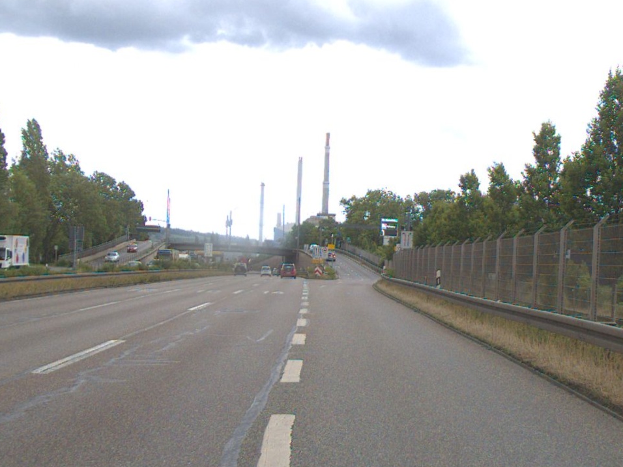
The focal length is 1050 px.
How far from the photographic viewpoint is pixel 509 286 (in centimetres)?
2605

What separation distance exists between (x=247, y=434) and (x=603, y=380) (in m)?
4.90

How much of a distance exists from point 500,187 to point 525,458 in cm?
3610

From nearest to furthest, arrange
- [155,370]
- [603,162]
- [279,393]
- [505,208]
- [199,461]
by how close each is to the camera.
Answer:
1. [199,461]
2. [279,393]
3. [155,370]
4. [603,162]
5. [505,208]

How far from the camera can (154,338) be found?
69.9 feet

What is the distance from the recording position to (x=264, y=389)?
42.8 feet

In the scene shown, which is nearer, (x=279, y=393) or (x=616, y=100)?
(x=279, y=393)

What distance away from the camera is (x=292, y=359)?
17.1m

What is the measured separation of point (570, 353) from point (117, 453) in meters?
8.61

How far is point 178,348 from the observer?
18950 millimetres

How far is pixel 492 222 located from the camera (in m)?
43.3

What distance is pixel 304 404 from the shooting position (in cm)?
1158

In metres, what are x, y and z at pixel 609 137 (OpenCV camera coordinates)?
(7.92, -2.45, 27.58)

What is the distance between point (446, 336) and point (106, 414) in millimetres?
13288

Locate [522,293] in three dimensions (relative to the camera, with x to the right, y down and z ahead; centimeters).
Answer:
(494, 133, 2437)

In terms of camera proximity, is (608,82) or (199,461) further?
(608,82)

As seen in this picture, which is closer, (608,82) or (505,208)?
(608,82)

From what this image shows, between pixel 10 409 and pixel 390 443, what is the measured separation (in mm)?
4215

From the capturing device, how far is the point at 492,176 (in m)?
43.9

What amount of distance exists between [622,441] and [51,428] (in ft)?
17.0

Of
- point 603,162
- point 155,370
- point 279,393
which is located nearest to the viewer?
point 279,393

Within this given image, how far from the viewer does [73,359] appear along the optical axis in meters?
16.7

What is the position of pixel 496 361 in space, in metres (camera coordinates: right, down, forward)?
(2.98, 1.95, 16.69)
